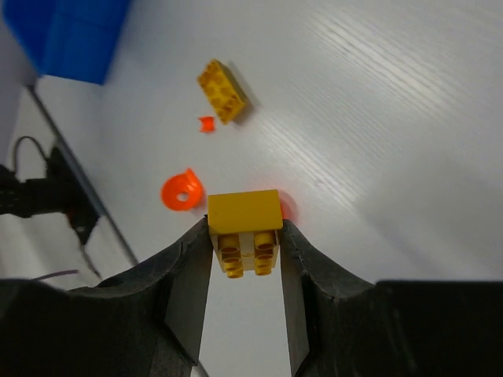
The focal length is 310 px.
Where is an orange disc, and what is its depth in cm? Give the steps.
Pixel: (182, 190)
Opposite edges: (164, 202), (200, 182)
Apparent span = √((200 - 164)² + (202 - 182)²) = 41 px
Physical span ≈ 4.8 cm
Depth = focal length × physical span / apparent span = 310 × 4.8 / 41 = 36.3 cm
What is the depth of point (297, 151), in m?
0.284
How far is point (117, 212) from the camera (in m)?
0.479
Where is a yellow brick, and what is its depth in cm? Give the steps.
Pixel: (225, 97)
Opposite edges: (208, 98), (235, 82)
Apparent span = √((235 - 208)² + (98 - 82)²) = 31 px
Physical span ≈ 3.3 cm
Depth = focal length × physical span / apparent span = 310 × 3.3 / 31 = 33.0 cm
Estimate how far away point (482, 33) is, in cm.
19.8
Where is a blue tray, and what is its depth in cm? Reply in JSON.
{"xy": [68, 37], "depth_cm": 39.9}
